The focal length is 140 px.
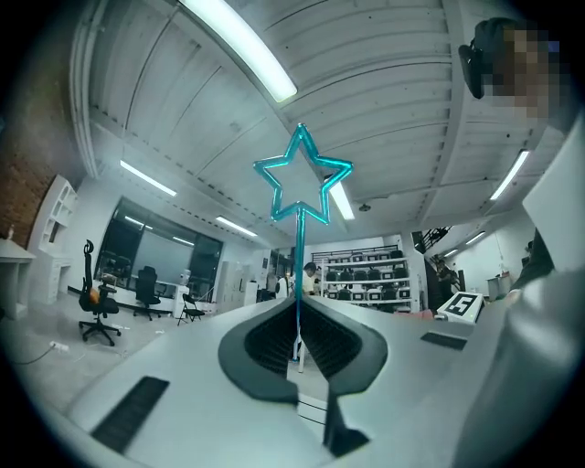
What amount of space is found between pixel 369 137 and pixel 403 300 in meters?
3.02

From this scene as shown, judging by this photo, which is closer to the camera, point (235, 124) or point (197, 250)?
point (235, 124)

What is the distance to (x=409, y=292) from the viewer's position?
7.620 feet

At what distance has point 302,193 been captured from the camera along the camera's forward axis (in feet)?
8.42

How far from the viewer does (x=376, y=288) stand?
2765 mm

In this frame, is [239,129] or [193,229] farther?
[193,229]

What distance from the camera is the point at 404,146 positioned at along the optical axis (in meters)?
1.38

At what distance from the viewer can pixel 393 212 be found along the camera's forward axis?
2.78 m

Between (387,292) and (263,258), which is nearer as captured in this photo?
(387,292)

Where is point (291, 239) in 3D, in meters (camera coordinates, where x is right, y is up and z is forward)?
(-0.138, -0.305, 4.893)

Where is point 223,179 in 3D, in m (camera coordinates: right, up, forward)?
(-1.313, 0.952, 2.302)

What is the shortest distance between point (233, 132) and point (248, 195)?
54.15 inches

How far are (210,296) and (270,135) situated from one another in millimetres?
4902

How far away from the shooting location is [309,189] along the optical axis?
2450 mm

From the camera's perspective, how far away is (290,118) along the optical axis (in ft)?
4.28

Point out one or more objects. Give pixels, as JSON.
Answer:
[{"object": "brick wall", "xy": [22, 206]}, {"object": "ribbed white ceiling", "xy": [385, 82]}]

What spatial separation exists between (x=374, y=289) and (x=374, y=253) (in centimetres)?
84.8

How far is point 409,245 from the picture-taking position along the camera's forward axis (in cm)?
284.5
